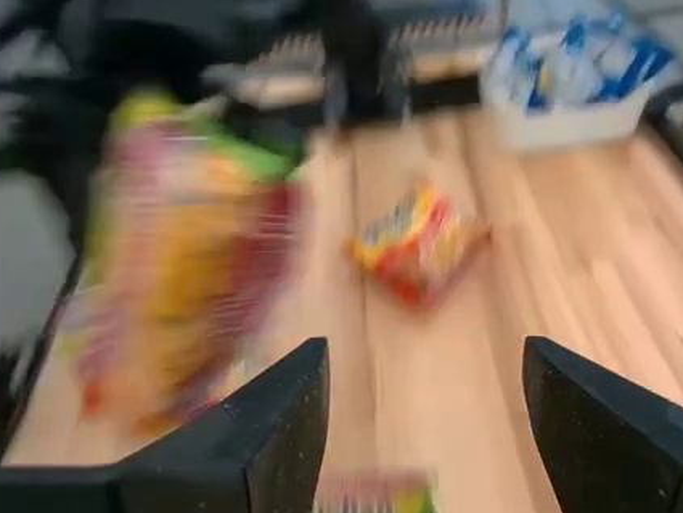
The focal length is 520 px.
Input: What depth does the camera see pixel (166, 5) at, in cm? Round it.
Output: 23 cm
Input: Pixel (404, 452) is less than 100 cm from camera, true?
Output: yes
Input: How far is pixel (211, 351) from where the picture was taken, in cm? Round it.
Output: 19 cm
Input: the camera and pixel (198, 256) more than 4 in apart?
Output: yes
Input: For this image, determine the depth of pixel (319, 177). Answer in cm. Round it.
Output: 69 cm
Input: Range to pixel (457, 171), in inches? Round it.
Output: 26 in
